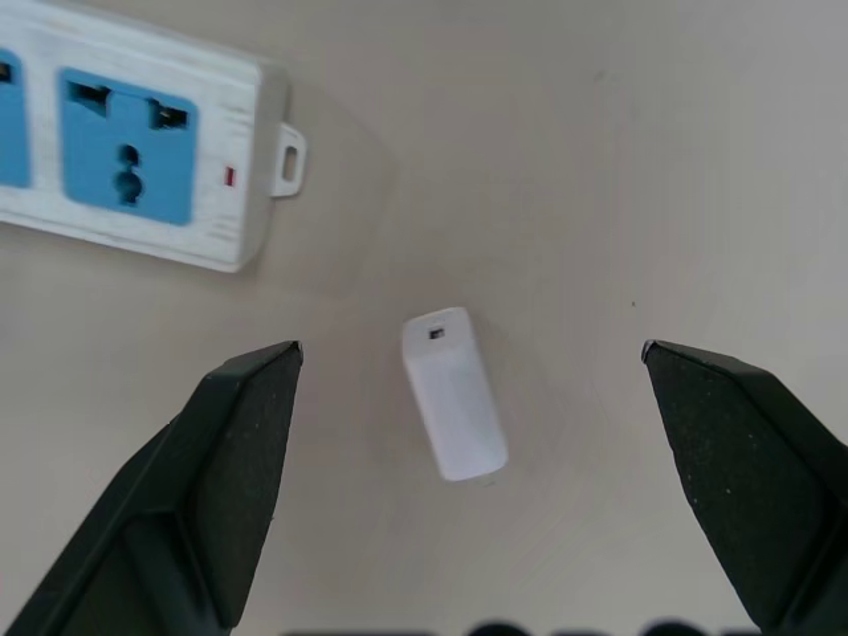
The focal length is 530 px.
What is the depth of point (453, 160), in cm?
15.5
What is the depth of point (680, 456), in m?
0.093
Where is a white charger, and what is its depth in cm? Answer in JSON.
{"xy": [453, 412], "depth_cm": 16.9}
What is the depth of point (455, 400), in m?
0.167
